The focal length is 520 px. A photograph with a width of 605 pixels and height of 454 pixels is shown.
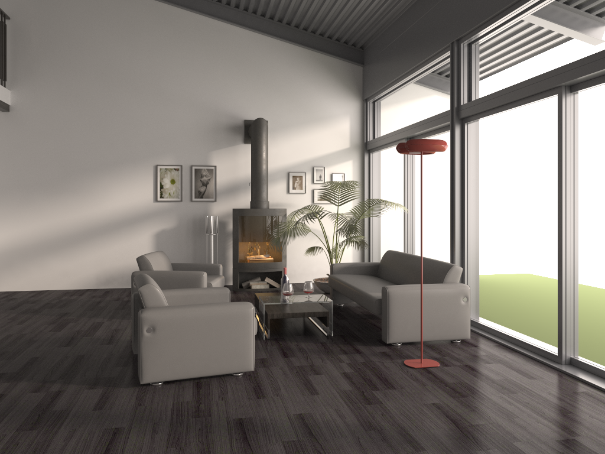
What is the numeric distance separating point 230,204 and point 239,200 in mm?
167

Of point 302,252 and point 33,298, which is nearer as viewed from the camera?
point 33,298

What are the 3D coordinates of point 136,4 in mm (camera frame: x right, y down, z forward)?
(-2601, -3162, 8189)

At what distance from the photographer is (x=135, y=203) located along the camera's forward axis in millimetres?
8185

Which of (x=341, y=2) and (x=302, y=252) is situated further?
(x=302, y=252)

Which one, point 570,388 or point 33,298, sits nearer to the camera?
point 570,388

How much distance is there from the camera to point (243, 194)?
851cm

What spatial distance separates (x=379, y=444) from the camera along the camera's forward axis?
2784 mm

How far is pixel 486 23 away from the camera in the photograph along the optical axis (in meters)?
5.13

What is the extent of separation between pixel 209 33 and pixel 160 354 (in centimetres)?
609

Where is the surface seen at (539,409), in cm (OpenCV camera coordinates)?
(148, 127, 326)

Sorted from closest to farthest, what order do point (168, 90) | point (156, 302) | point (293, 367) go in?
point (156, 302)
point (293, 367)
point (168, 90)

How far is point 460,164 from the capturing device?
5.69 m

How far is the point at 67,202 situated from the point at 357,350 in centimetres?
546

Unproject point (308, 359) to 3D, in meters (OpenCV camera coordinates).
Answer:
(0.05, 1.27, 4.35)

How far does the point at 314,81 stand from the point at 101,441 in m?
6.92

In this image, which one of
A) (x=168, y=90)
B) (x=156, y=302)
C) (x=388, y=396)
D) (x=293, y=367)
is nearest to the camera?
(x=388, y=396)

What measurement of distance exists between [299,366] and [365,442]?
1378 millimetres

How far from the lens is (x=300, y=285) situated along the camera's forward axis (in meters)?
8.44

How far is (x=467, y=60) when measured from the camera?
5708 millimetres

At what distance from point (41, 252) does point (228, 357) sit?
532 cm

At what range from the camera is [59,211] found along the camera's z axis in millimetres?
7975

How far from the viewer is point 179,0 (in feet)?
27.2
